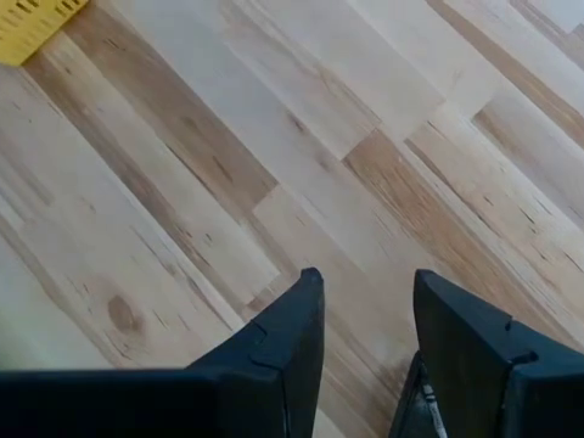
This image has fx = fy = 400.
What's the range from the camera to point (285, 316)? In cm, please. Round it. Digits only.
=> 8
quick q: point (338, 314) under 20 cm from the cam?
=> no
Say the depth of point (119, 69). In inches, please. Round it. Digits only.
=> 13
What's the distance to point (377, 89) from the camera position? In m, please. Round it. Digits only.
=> 0.29
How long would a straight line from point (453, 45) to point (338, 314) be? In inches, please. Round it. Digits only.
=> 9
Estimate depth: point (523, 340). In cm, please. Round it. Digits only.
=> 6
